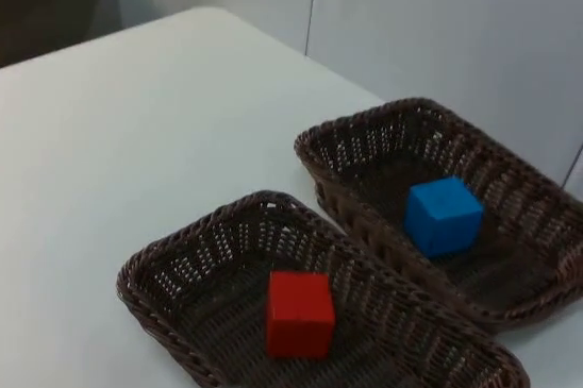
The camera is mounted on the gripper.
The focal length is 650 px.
Would pulling the plain bright blue cube at (445, 215) toward the solid red cube at (300, 310) mean dragging it to the left in the image?
A. yes B. no
A
Taking image rows numbered from the bottom, is the row of the plain bright blue cube at (445, 215) minus the row of the solid red cube at (300, 310) positive or negative?
A. positive B. negative
A
As a shutter curtain closes across the frame starting from the right, which is hidden last, the solid red cube at (300, 310) or the plain bright blue cube at (445, 215)?
A. the plain bright blue cube B. the solid red cube
B
When handing tools across in bottom-to-top image order, which of the solid red cube at (300, 310) or the plain bright blue cube at (445, 215) passes over first?
A. the solid red cube B. the plain bright blue cube
A
